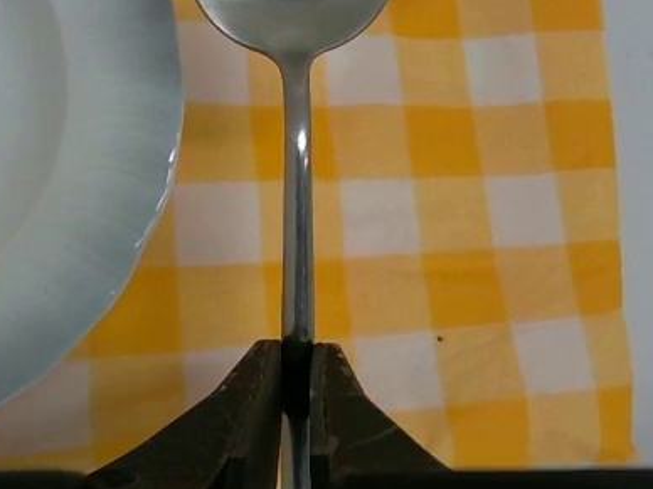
[request] Where along the depth axis is point (x=520, y=437), counting from the camera?
A: 0.201 m B: 0.092 m C: 0.440 m D: 0.042 m
[reply] A
[request] Where along the depth axis is point (x=556, y=232), counting from the camera?
A: 0.446 m B: 0.109 m C: 0.221 m
[reply] C
[request] Where along the depth axis is point (x=520, y=14), counting from the camera?
A: 0.115 m B: 0.943 m C: 0.468 m D: 0.232 m
[reply] D
[request] Where along the depth axis is point (x=137, y=153), counting from the camera?
A: 0.168 m B: 0.110 m
[reply] A
[request] Where along the depth axis is point (x=155, y=202), counting from the camera?
A: 0.167 m B: 0.759 m C: 0.356 m
[reply] A
[request] Where along the depth axis is point (x=313, y=21), counting from the camera?
A: 0.270 m B: 0.136 m
[reply] B
